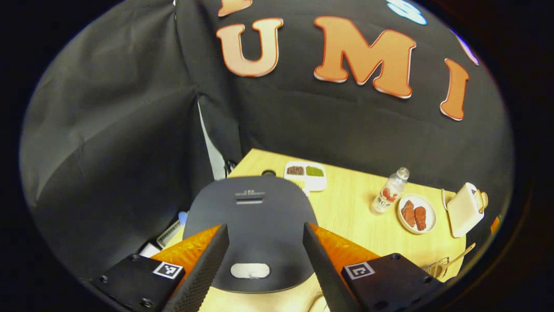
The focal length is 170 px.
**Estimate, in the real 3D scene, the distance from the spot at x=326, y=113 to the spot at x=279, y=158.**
31.2 cm.

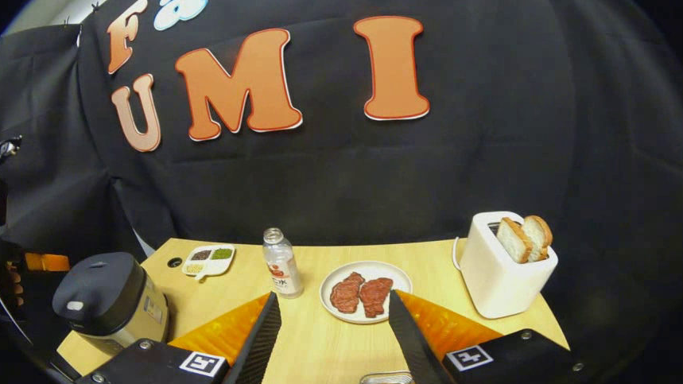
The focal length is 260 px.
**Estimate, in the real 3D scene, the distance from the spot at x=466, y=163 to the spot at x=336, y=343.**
58.6 cm.

